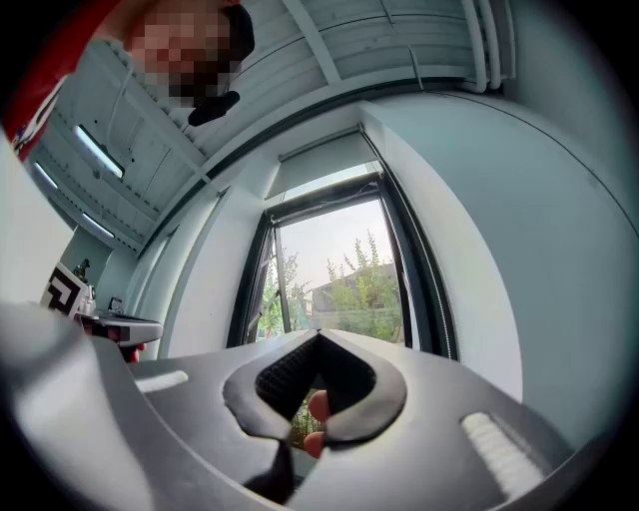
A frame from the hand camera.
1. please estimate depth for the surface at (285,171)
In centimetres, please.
109.7 cm
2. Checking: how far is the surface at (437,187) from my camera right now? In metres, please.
0.256 m
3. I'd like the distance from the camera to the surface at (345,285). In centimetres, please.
78.0 cm
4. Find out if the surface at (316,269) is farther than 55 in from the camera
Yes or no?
No
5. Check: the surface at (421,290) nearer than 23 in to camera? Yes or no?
Yes
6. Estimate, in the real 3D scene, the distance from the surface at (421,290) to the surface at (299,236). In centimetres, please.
71.1 cm
